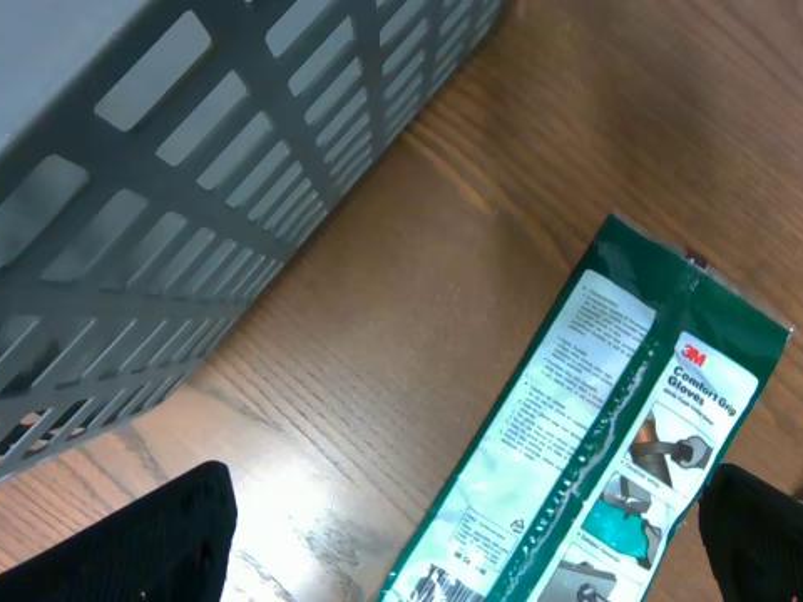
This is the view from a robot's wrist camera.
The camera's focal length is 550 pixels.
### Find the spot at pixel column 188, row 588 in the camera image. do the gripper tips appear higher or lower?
higher

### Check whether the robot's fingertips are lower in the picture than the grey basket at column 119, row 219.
yes

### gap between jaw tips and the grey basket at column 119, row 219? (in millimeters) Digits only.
100

